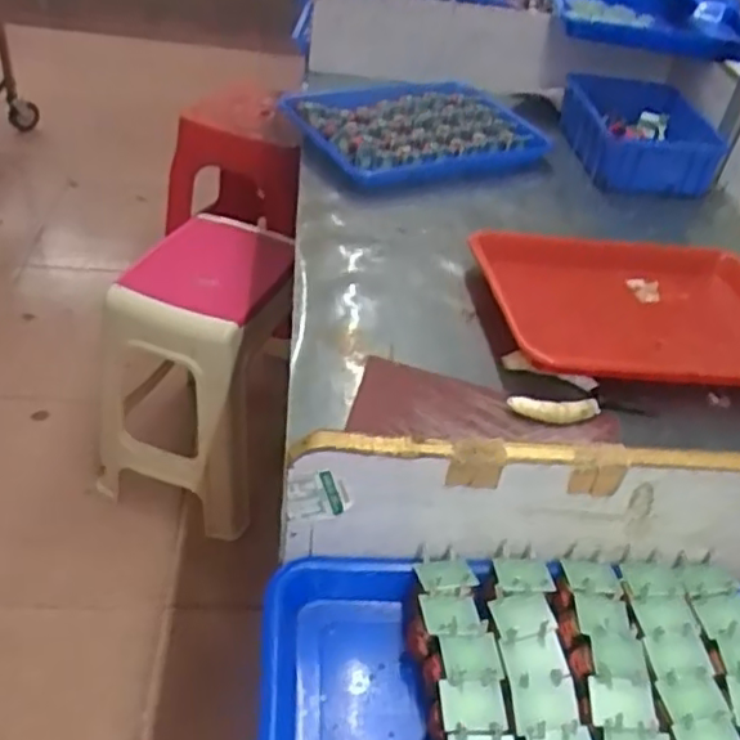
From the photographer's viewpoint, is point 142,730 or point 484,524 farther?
point 142,730

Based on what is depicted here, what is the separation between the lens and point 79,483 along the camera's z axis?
1555 mm

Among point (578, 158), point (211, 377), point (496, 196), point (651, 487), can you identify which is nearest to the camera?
point (651, 487)

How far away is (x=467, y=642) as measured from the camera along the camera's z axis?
463 millimetres

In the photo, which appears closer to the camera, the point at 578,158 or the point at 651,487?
the point at 651,487

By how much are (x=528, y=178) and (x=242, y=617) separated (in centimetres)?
87.4

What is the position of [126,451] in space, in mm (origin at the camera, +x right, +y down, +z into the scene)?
(-449, 150, 1465)

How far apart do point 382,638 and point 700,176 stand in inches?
34.88

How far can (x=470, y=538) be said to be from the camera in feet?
1.693

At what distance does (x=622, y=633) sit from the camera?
0.480 meters

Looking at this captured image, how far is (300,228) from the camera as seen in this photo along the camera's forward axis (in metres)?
0.936

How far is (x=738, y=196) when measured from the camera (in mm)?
1129

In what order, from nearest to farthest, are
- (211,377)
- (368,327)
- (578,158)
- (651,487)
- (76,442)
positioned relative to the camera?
(651,487), (368,327), (578,158), (211,377), (76,442)

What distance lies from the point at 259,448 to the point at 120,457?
1.062 feet

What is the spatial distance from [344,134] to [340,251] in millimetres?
252

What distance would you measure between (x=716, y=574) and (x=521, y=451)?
17.6 centimetres

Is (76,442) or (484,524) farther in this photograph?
(76,442)

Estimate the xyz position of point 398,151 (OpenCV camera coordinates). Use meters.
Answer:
(0.038, -0.295, 1.063)

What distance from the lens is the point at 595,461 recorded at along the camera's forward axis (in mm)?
477

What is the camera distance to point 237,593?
1396 mm

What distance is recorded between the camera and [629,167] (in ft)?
3.649

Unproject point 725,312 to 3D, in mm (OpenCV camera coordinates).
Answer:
(395, -64, 865)

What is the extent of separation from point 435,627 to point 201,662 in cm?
102.7
